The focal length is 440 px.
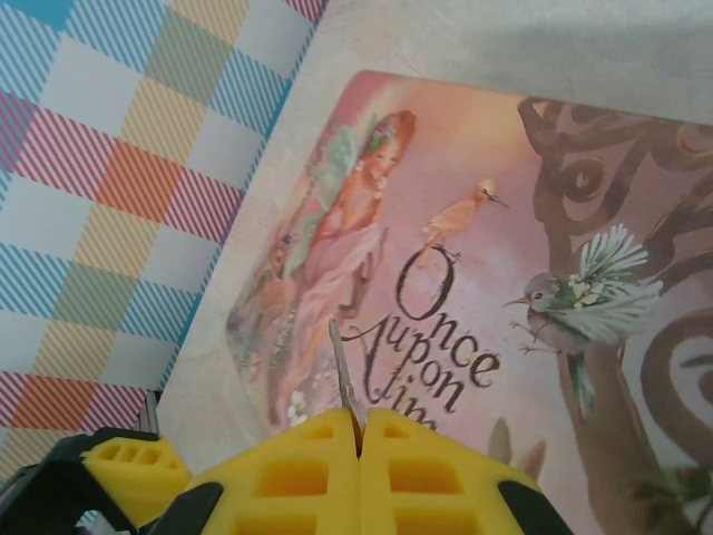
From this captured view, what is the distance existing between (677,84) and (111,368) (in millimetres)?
726

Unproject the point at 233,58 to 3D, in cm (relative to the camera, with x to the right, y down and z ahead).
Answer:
(-16.2, -28.9, 59.6)

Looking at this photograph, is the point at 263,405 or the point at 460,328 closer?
the point at 460,328

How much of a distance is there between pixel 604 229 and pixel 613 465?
0.054m

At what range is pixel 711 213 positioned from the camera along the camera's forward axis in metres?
0.091

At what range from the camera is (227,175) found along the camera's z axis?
645 mm

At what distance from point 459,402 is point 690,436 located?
0.056 metres

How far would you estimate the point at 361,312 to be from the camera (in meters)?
0.177

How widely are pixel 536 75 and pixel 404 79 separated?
0.327ft

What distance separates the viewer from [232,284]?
536mm

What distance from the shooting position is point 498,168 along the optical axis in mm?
141

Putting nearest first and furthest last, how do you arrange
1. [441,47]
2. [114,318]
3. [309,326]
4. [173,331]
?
[309,326]
[441,47]
[114,318]
[173,331]

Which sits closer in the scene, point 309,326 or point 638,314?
point 638,314

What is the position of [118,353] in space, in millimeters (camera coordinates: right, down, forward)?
(-351, 128, 656)

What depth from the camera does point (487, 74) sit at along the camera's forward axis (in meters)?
0.284

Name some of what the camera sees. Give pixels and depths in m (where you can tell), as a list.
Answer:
- tin (479, 223): 0.141 m
- key (345, 379)

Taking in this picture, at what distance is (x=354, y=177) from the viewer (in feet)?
0.685

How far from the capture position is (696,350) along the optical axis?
8.6cm
